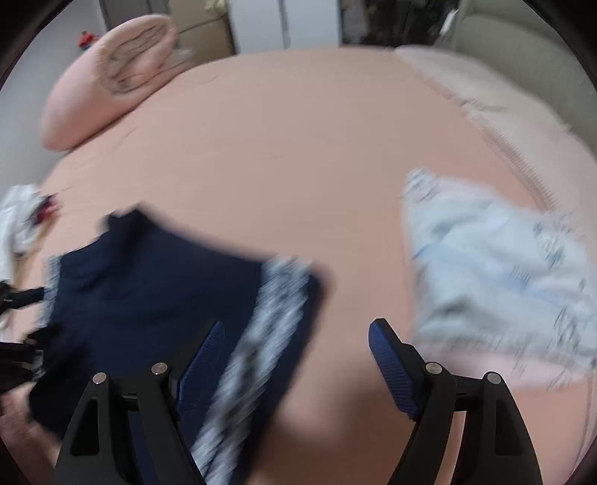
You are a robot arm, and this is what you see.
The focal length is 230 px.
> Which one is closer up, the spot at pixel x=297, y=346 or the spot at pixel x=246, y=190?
The spot at pixel x=297, y=346.
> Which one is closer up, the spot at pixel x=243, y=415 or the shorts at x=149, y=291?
The spot at pixel x=243, y=415.
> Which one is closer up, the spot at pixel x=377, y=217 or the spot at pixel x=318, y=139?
The spot at pixel x=377, y=217.
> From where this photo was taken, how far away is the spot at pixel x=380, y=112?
33.1 centimetres.
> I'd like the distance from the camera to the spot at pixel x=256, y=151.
29.3 centimetres.
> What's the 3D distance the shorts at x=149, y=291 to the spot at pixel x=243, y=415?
15.4 centimetres.
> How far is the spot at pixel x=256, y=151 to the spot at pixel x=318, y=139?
8.8 centimetres.
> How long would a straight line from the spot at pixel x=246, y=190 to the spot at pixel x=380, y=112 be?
28.4 centimetres.
